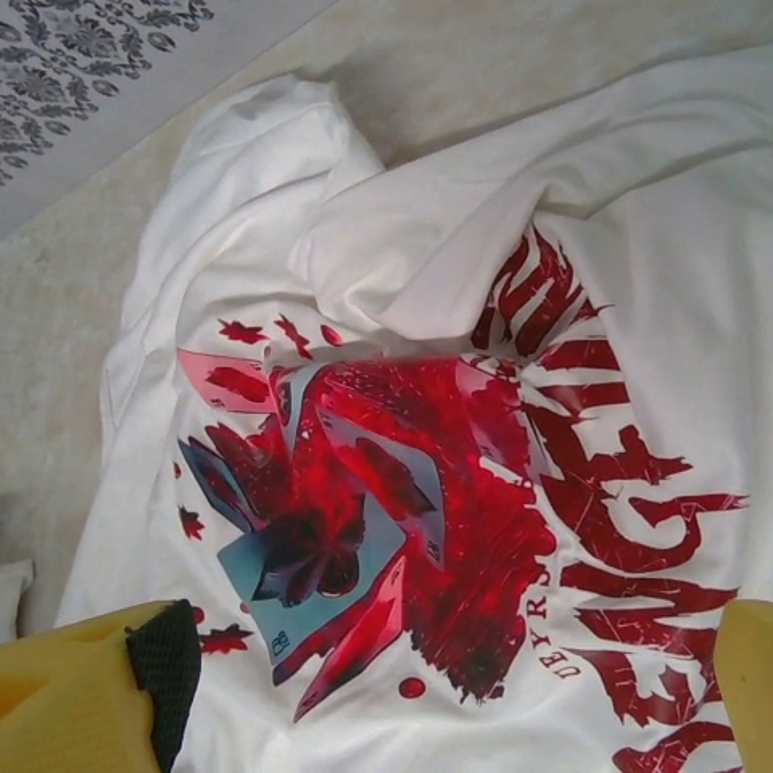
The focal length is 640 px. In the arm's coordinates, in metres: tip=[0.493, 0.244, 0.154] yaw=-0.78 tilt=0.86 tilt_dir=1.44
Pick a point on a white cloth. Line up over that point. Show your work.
White cloth: at (754, 208)
Where the gripper would land: (671, 577)
Gap right in the picture ≈ 0.028 m
Gap up in the picture ≈ 0.118 m
Picture right, in the arm's axes = (cos(yaw), sin(yaw)) = (cos(-0.78), sin(-0.78)) = (0.711, -0.703)
Picture up, in the arm's axes = (-sin(yaw), cos(yaw)) = (0.703, 0.711)
Move = gap right × picture right + gap up × picture up = 0.028 × (0.711, -0.703) + 0.118 × (0.703, 0.711) = (0.103, 0.064) m
Target = tip + move = (0.493, 0.244) + (0.103, 0.064) = (0.596, 0.308) m
Distance to move = √(0.103² + 0.064²) = 0.121 m
Lined up to begin with (within 0.02 m)? 0.121 ≥ 0.02, so no
